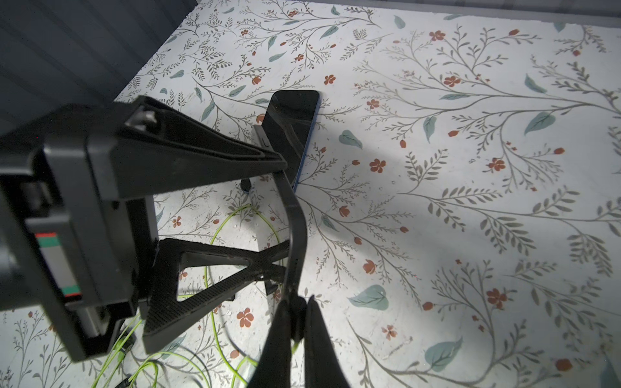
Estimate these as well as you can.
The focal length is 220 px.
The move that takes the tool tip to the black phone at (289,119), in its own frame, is 1.6 cm to the left, 4.0 cm up and 22.5 cm forward.
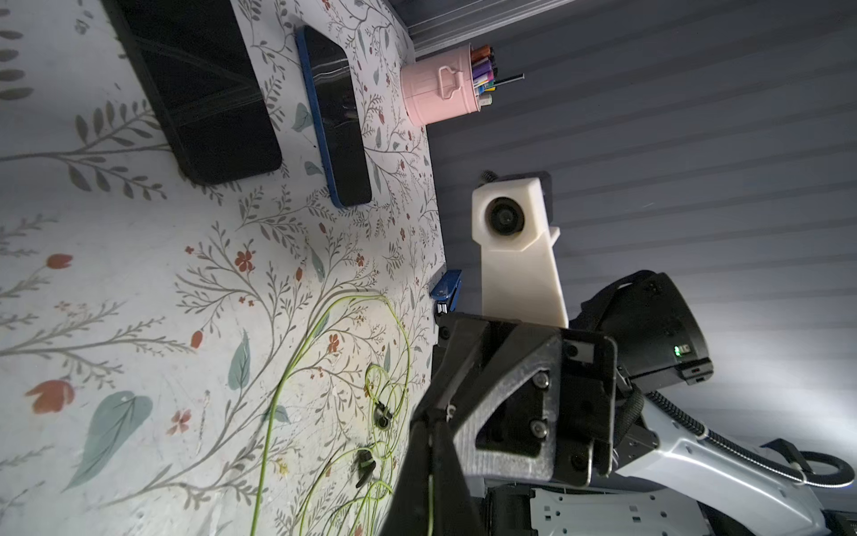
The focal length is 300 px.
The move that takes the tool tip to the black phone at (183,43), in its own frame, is 13.3 cm to the left, 11.6 cm up and 13.5 cm forward.
